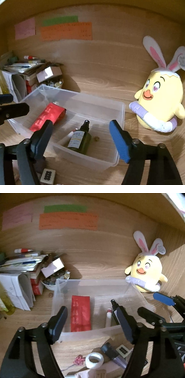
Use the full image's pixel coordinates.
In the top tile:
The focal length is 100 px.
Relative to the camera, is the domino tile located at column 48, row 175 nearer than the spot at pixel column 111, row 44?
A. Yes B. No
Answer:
A. Yes
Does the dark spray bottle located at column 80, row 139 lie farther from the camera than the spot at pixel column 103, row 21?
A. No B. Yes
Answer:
A. No
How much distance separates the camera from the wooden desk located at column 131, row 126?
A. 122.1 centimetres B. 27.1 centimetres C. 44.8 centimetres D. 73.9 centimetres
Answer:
B. 27.1 centimetres
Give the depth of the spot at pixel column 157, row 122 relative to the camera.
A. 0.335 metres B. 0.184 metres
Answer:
B. 0.184 metres
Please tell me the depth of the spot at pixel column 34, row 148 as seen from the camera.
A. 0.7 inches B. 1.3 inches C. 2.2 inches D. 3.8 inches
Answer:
C. 2.2 inches
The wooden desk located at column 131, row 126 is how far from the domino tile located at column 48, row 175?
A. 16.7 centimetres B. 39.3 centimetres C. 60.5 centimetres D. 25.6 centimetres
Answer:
D. 25.6 centimetres
